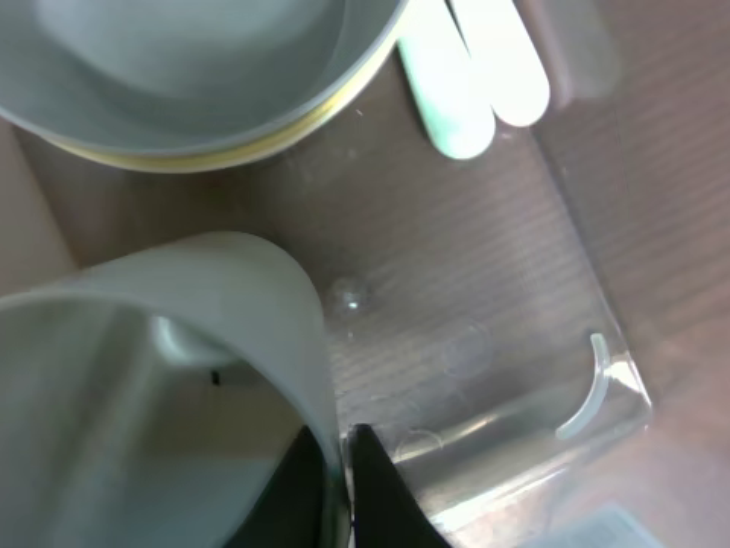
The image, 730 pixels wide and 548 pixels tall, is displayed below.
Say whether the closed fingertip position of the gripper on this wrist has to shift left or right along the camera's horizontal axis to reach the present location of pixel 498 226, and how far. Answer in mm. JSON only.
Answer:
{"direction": "right", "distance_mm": 53}

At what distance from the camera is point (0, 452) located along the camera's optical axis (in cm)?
10.0

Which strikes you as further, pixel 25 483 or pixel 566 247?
pixel 566 247

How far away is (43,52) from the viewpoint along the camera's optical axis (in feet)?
0.420

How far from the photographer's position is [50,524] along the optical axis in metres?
0.105

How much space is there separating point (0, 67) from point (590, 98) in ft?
0.578

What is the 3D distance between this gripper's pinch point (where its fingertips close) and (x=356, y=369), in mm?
75

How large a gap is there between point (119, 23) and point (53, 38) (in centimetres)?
1.9

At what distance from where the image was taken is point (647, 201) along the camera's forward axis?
0.177 m

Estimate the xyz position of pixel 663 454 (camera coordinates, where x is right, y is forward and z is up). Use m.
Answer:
(0.104, 0.180, -0.063)

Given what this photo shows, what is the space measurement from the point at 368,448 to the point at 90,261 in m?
0.132

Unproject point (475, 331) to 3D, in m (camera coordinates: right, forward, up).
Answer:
(0.037, 0.173, -0.020)

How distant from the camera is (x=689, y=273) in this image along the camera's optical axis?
17.9cm

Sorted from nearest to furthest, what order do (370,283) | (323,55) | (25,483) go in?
(25,483) < (323,55) < (370,283)

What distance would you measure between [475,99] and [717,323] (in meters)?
0.115

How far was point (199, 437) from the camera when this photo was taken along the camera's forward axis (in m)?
0.145

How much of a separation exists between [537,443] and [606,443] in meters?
0.024

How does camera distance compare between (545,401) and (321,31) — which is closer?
(321,31)

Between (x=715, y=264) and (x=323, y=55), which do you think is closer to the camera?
(x=323, y=55)

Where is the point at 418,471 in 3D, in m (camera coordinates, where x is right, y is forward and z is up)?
(0.018, 0.173, -0.068)

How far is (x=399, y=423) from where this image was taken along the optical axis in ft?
0.563

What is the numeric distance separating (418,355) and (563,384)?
0.168 feet

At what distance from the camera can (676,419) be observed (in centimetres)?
18.0

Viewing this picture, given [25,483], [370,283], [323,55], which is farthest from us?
[370,283]

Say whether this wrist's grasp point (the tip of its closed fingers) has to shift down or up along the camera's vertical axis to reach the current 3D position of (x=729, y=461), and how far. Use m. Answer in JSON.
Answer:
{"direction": "down", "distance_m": 0.032}

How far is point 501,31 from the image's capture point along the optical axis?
16.7 centimetres

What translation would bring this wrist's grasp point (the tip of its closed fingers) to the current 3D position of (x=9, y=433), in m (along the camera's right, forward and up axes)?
(-0.071, 0.008, -0.001)
